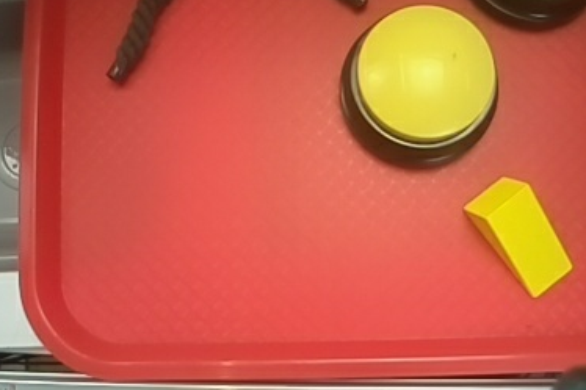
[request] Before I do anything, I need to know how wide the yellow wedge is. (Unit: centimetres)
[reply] 3.3 centimeters
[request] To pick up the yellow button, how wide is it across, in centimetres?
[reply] 7.2 centimeters
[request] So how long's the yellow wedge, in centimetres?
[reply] 6.5 centimeters
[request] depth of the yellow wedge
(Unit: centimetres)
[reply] 27.8 centimeters
